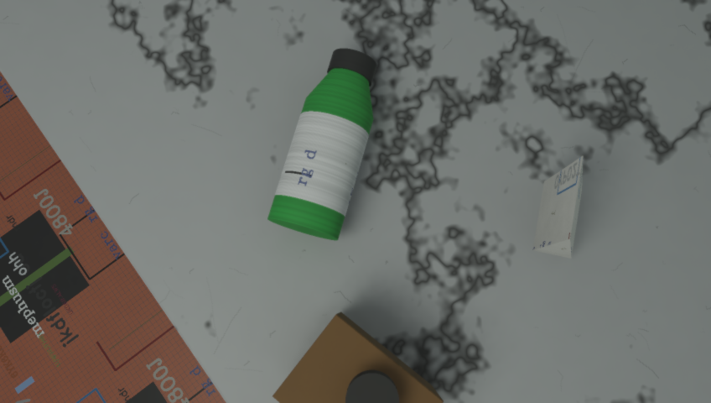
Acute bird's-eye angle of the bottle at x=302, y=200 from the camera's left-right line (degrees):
74°
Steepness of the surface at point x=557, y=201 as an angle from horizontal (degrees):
90°
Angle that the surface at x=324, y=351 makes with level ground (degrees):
0°
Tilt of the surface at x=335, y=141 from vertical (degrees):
73°
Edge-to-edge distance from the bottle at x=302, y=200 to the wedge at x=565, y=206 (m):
0.119m
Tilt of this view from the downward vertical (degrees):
10°
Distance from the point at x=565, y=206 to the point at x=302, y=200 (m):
0.150m
